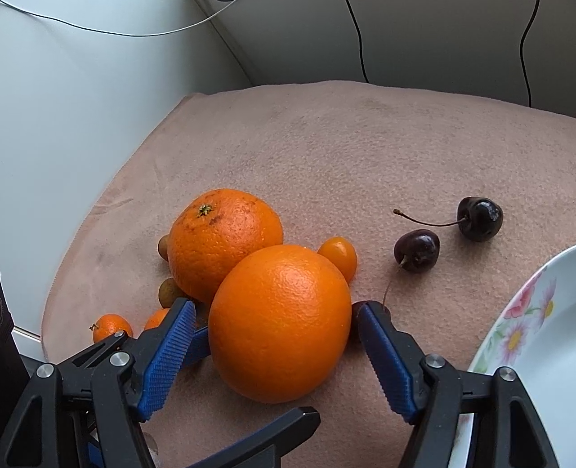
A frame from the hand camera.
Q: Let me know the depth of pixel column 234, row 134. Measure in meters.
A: 0.281
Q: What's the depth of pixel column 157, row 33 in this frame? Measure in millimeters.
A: 330
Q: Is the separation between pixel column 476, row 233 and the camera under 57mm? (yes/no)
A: No
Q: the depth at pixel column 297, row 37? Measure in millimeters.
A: 358
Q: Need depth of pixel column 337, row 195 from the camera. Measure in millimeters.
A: 188
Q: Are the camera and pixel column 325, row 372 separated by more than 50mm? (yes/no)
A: Yes
